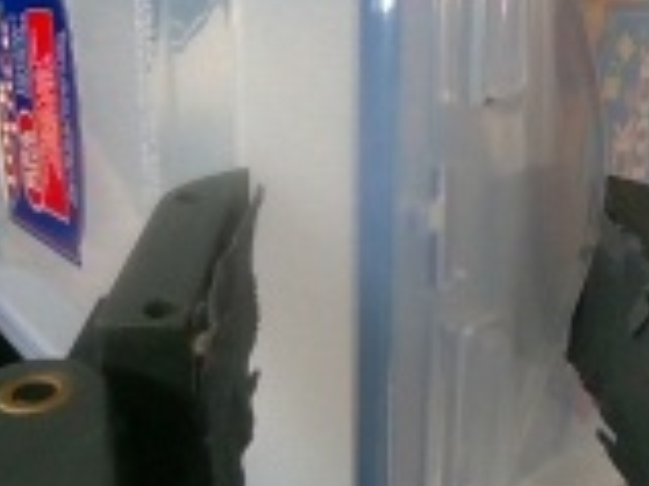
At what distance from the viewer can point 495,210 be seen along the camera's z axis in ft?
0.297

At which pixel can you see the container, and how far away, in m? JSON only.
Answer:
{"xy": [283, 26], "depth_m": 0.096}

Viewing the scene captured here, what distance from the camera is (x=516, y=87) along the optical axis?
87 millimetres

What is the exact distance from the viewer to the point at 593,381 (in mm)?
97

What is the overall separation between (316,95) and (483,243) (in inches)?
0.91

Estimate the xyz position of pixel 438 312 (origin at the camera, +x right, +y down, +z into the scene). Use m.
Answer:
(0.011, 0.007, 0.089)

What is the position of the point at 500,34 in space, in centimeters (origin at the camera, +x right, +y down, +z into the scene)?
(1.7, -2.0, 8.4)

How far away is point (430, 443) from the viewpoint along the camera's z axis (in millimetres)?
94

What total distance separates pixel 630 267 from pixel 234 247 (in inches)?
1.56

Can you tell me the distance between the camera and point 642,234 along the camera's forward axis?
0.089 metres

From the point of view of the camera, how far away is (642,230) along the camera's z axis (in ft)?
0.294

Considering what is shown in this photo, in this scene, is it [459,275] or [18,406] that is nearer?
[18,406]

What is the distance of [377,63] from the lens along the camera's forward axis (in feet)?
0.272

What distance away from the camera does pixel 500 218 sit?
9.1 cm

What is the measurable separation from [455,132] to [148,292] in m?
0.032
